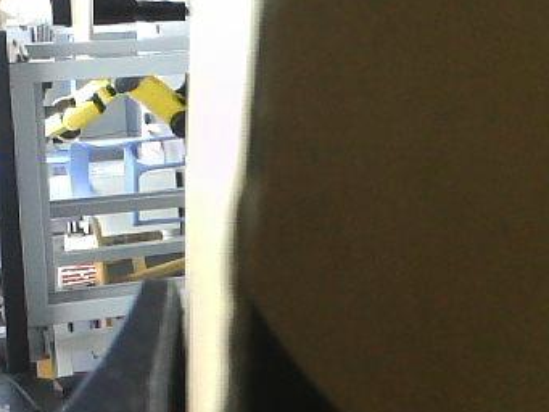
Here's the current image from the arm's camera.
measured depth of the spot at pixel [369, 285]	10 cm
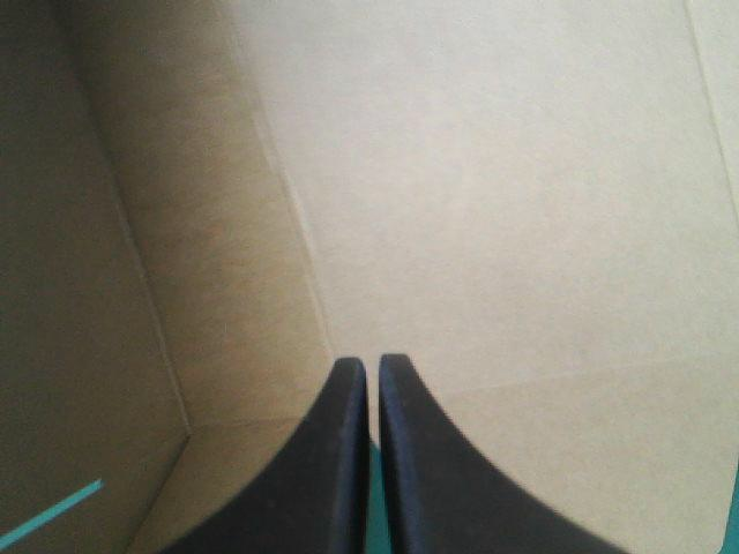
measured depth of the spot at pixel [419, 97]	31 cm
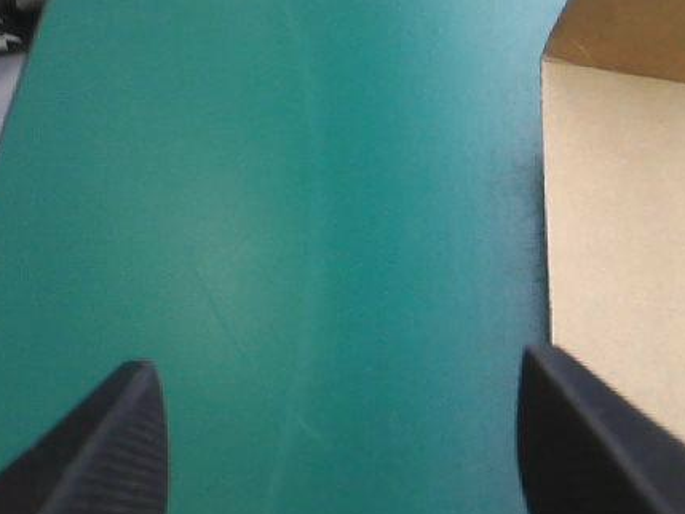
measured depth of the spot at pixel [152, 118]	43 cm
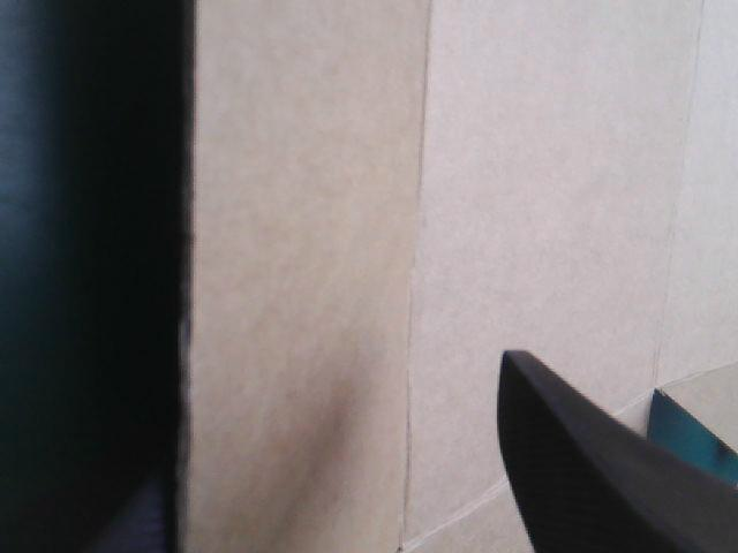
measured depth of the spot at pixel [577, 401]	9 cm
